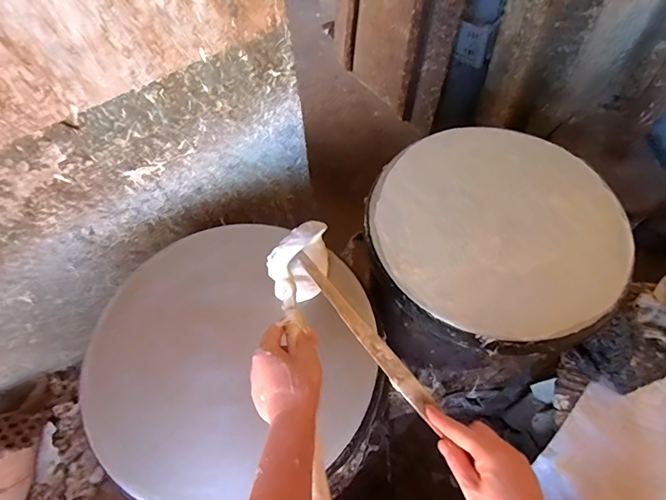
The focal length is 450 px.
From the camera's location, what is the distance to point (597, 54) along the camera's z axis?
55.50 inches

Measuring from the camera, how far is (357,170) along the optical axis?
6.562 ft

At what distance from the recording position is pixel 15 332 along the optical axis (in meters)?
0.795

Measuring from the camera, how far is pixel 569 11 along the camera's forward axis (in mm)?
1243

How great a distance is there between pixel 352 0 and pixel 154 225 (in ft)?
5.310

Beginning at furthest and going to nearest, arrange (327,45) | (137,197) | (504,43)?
(327,45), (504,43), (137,197)

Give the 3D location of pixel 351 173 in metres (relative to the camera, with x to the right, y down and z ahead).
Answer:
(0.084, -0.340, 1.992)

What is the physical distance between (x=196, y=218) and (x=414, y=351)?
0.472 metres

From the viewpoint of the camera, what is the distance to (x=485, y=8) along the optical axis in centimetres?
175.6

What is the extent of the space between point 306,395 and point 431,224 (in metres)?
0.364

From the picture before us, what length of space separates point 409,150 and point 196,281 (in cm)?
40.7

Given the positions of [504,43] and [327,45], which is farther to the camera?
[327,45]

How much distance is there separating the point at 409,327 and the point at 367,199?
0.727 ft

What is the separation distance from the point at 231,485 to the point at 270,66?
1.919ft

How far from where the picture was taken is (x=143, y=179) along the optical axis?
70.6 cm

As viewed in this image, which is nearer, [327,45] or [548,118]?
[548,118]

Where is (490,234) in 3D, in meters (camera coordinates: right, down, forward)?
(0.232, -0.024, 0.657)

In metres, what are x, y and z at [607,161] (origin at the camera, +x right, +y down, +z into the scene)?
(0.990, -0.320, 1.600)

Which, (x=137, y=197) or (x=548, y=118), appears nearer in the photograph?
(x=137, y=197)

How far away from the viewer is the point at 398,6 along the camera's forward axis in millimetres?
1694

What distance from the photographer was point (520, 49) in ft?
4.589

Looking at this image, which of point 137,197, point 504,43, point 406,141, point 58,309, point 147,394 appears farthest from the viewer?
point 406,141

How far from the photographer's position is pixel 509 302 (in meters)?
0.610
